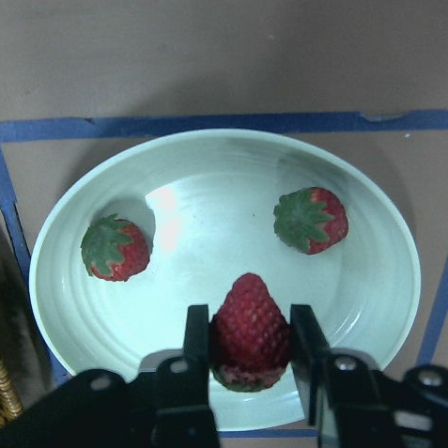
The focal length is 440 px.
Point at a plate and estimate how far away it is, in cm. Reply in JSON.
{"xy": [200, 191], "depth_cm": 21.0}
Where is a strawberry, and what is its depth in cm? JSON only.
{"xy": [248, 340], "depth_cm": 14.4}
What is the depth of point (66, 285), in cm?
22.9
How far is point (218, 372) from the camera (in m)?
0.146
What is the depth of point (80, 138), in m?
0.205
